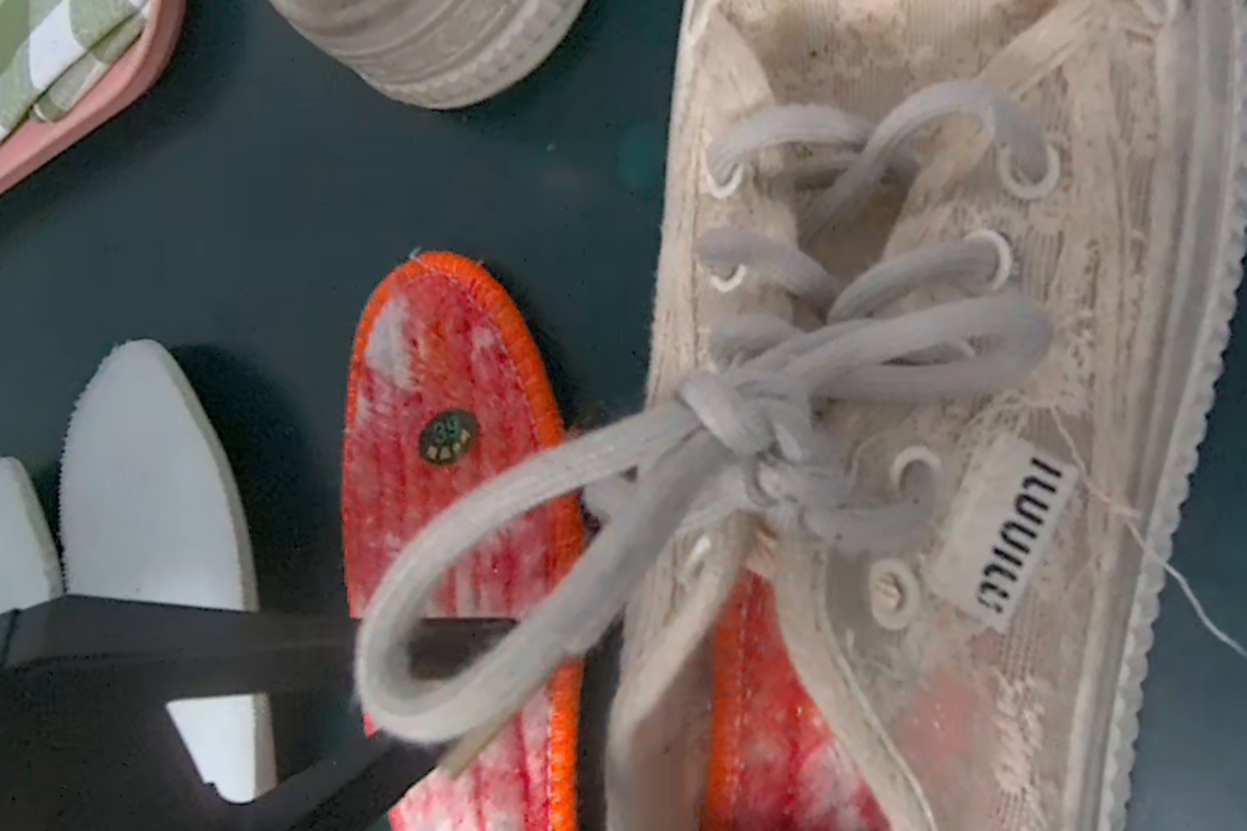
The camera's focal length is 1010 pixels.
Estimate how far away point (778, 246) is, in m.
0.161
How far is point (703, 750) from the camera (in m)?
0.171
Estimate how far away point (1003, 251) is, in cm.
15.0
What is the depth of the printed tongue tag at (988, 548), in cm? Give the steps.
Actual size ~ 2.4 cm
Edges: (959, 609), (1036, 450)
Size in the image = sqrt((1036 - 959)**2 + (609 - 450)**2) = 177 px
Depth = focal length * actual size / size in the image = 1010 * 2.4 / 177 = 13.7 cm
